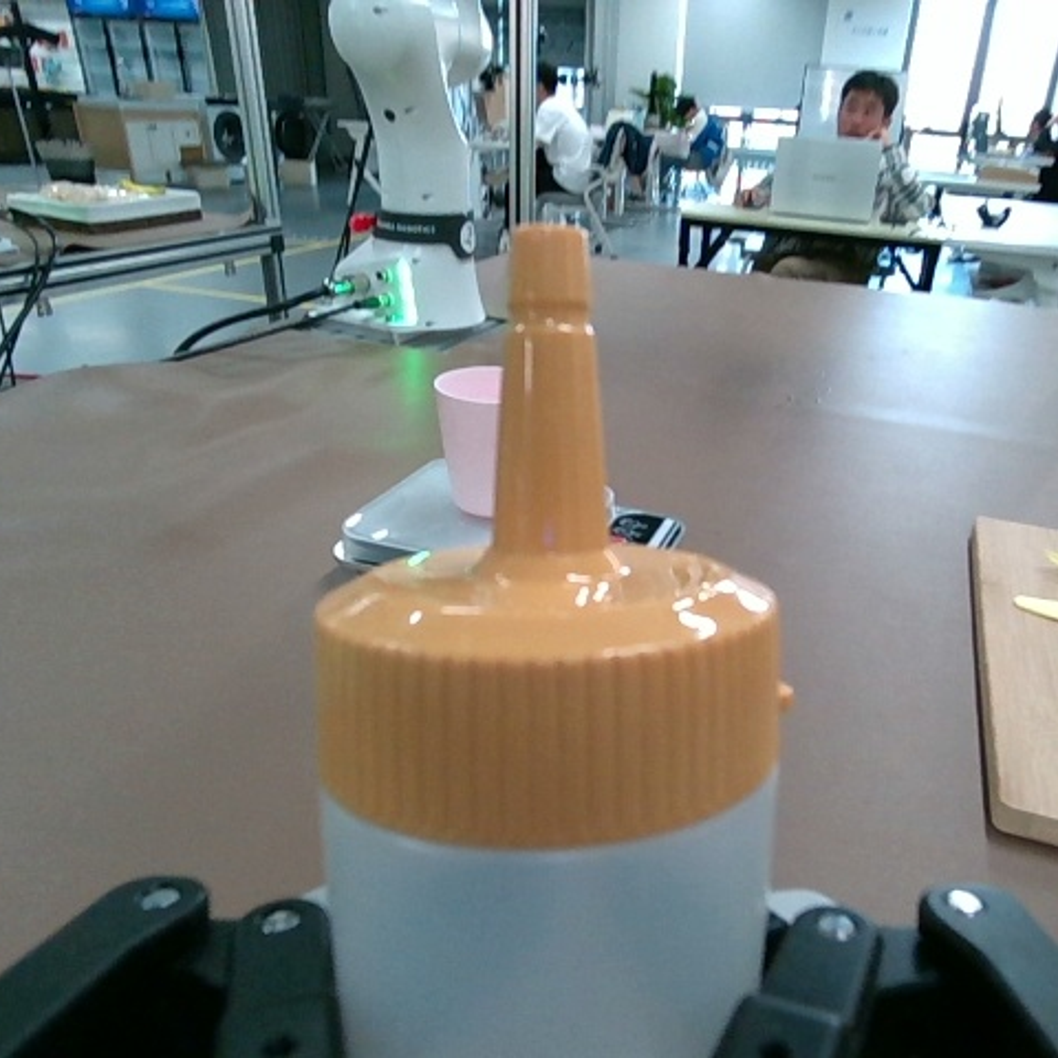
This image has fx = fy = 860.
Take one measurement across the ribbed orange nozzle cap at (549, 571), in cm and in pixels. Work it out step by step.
Actual span ~ 6.7 cm
Edge pixels: (539, 227), (557, 846)
Span in pixels = sqrt((557 - 539)**2 + (846 - 227)**2) = 619 px
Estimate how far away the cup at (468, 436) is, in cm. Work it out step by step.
Actual span ~ 9.5 cm
Edge pixels: (468, 369), (468, 512)
Span in pixels = 512 - 369 = 143 px
Depth = focal length * actual span / span in pixels = 860 * 9.5 / 143 = 57.1 cm
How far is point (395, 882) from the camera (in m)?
0.085
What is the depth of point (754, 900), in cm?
9.8
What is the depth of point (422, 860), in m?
0.083
